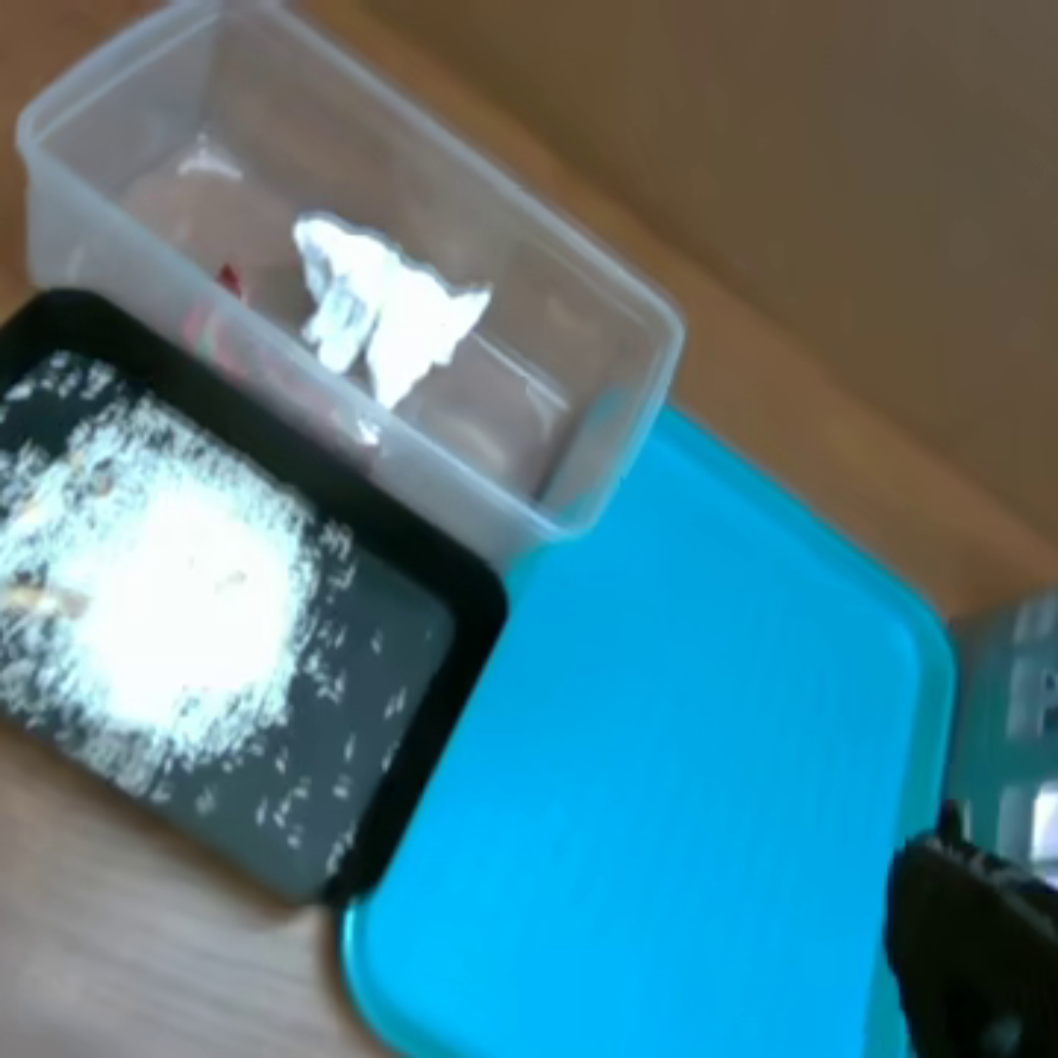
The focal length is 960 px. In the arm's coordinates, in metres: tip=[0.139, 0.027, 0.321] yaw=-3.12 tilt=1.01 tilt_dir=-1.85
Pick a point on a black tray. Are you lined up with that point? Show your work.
Black tray: at (365, 736)
Going straight down, the gripper lands at: (57, 984)
Gap right in the image ≈ 0.120 m
Gap up in the image ≈ 0.112 m
Image right, in the arm's axes = (cos(yaw), sin(yaw)) = (cos(-3.12), sin(-3.12)) = (-1.000, -0.022)
Image up, in the arm's axes = (-sin(yaw), cos(yaw)) = (0.022, -1.000)
Move = gap right · image right + gap up · image up = 0.120 · (-1.000, -0.022) + 0.112 · (0.022, -1.000) = (-0.118, -0.115) m
Goal = tip + move = (0.139, 0.027) + (-0.118, -0.115) = (0.021, -0.088) m
Length of the move = √((-0.118)² + (-0.115)²) = 0.165 m
Lined up (within 0.02 m)? 0.165 ≥ 0.02, so no
